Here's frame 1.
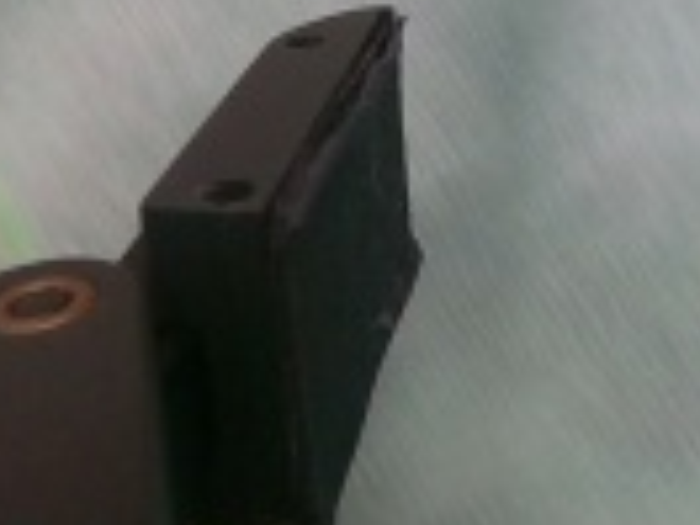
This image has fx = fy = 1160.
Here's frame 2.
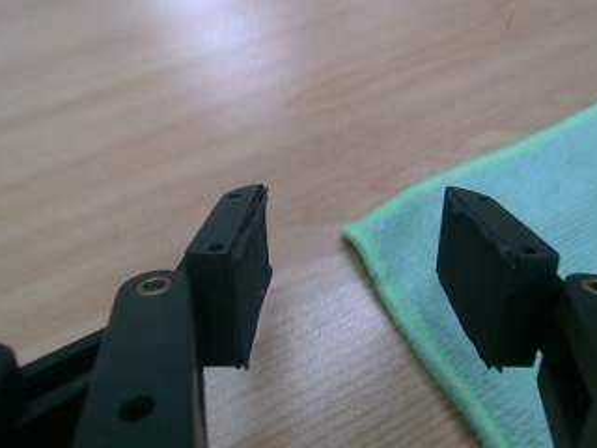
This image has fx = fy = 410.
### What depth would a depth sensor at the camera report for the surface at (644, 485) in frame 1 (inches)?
4.6 inches

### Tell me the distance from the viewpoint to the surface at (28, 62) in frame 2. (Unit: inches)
7.6 inches

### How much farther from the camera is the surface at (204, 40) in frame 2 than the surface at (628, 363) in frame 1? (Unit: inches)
3.0 inches

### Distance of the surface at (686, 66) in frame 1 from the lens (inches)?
5.2 inches

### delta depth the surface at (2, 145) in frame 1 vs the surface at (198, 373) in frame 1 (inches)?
2.3 inches

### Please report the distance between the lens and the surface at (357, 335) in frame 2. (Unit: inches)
4.9 inches

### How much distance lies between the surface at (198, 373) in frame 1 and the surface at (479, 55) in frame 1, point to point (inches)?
2.7 inches

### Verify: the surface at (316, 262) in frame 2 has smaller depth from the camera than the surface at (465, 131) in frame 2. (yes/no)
yes

